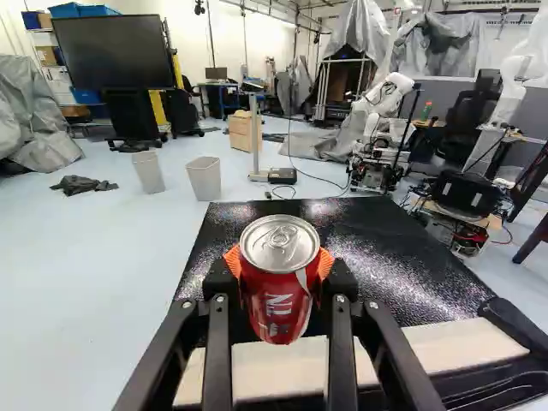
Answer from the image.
Prompt: In terms of distance from the camera, does the spot at pixel (211, 110) exceed the spot at pixel (84, 18)? (Y/N)
Response: Y.

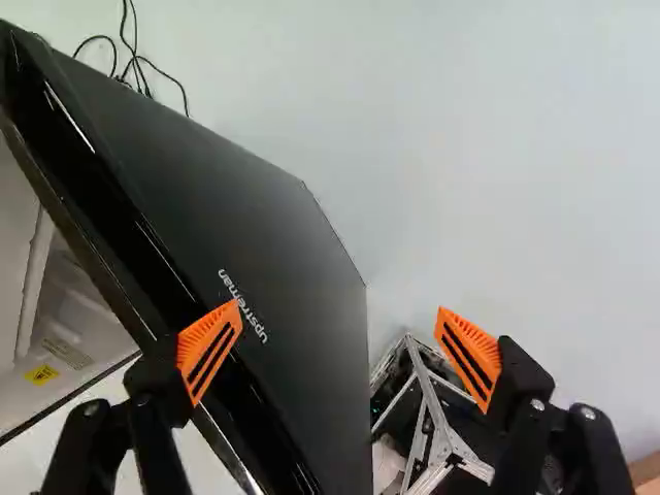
Prompt: In terms of distance from the camera, does the spot at pixel (90, 39) exceed the spot at pixel (591, 130)? (Y/N)
Response: Y.

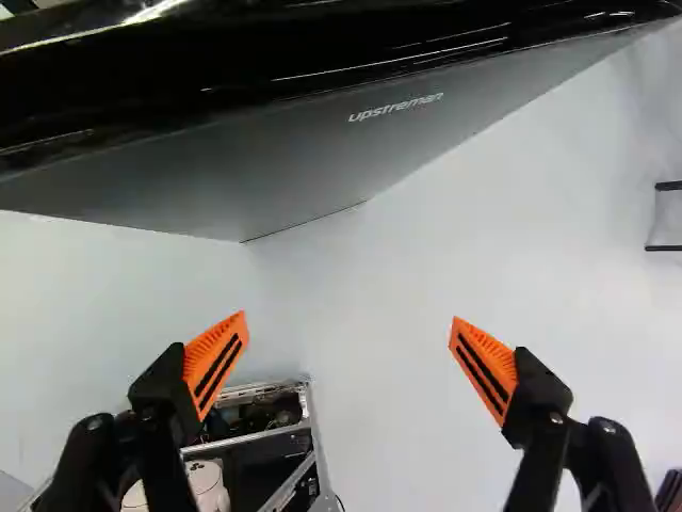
Prompt: In terms of distance from the camera, does the spot at pixel (403, 191) exceed the spot at pixel (623, 158)? (Y/N)
Response: N.

